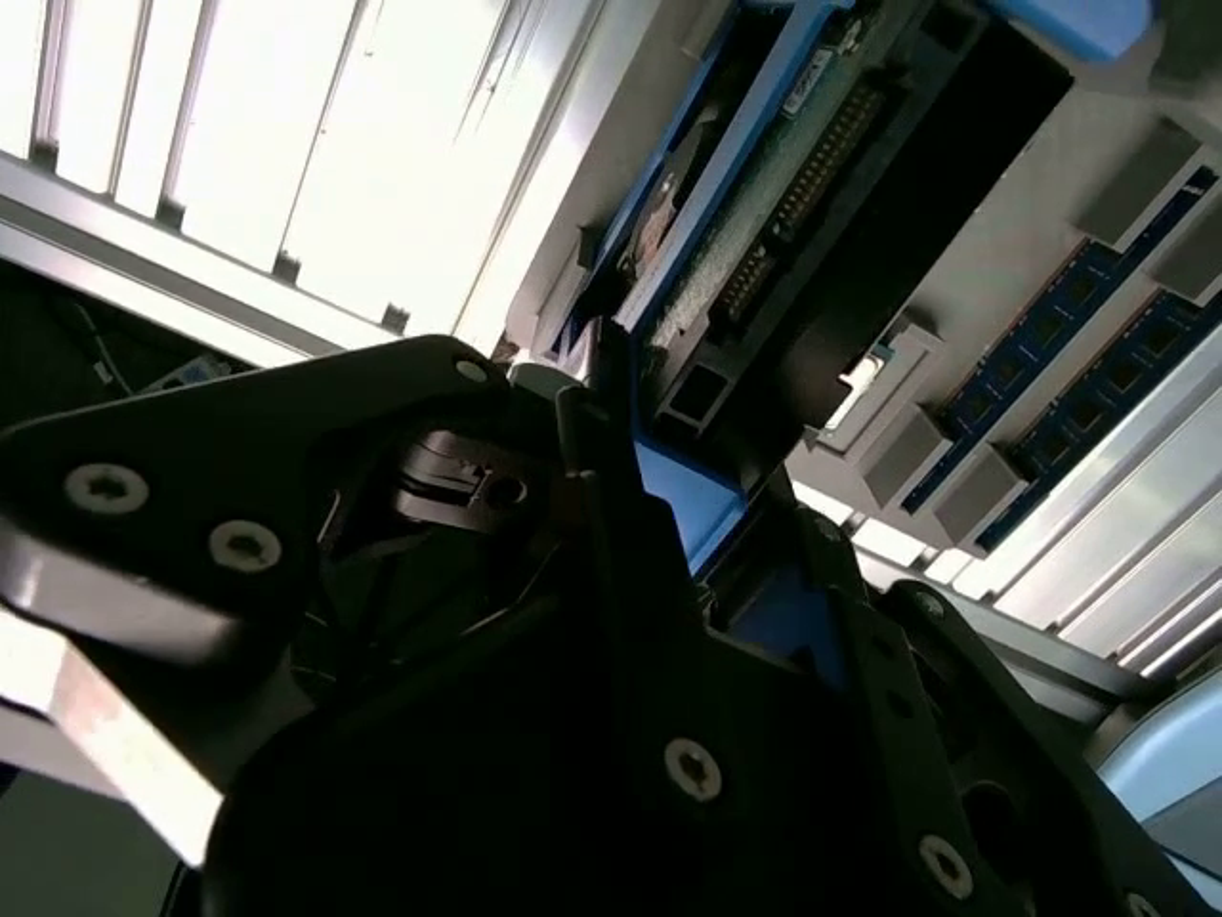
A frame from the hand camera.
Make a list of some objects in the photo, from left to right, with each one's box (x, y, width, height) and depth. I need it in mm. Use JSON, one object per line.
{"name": "light blue plastic object", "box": [636, 441, 111, 132], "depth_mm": 124}
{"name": "blue RAM module", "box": [901, 166, 317, 348], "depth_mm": 240}
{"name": "blue RAM module", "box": [978, 290, 244, 260], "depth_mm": 249}
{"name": "light blue plastic object", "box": [1098, 671, 124, 150], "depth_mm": 338}

